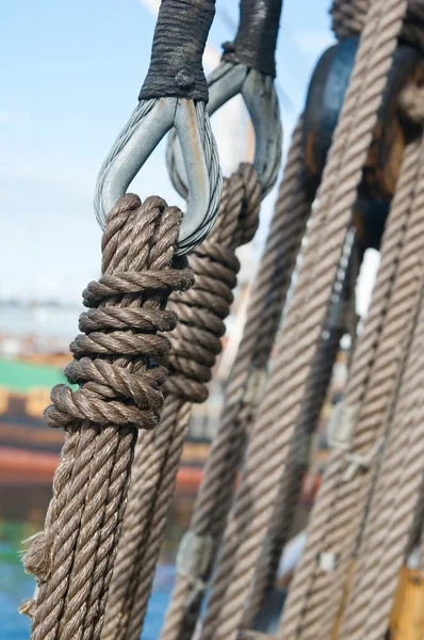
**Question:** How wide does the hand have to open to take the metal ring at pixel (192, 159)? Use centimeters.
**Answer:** Around 9.7cm, I'd say.

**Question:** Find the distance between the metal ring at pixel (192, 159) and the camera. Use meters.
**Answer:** 1.001m.

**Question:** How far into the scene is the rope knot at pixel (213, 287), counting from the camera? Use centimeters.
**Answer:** Roughly 120.1cm.

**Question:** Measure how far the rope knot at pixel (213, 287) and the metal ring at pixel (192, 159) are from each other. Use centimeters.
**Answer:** I'd say 21.9cm.

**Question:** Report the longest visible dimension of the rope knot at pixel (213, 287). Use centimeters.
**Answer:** Probably 21.2cm.

